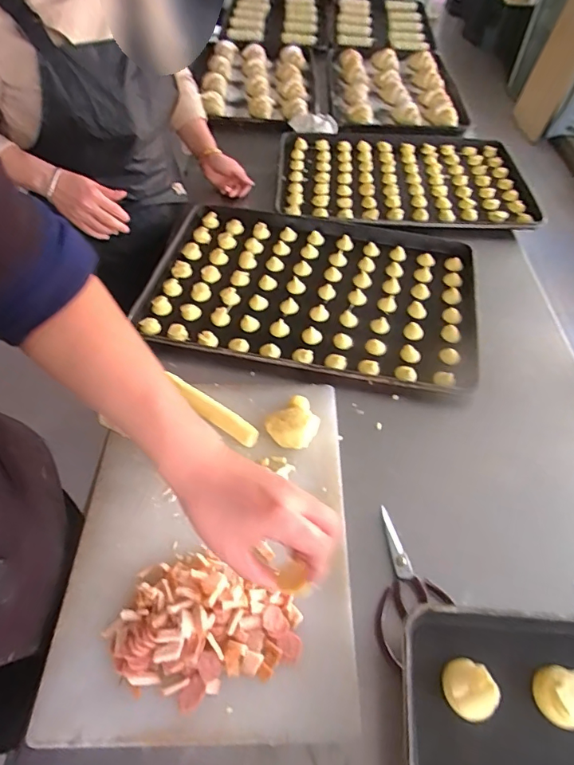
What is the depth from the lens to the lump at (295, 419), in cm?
66.9
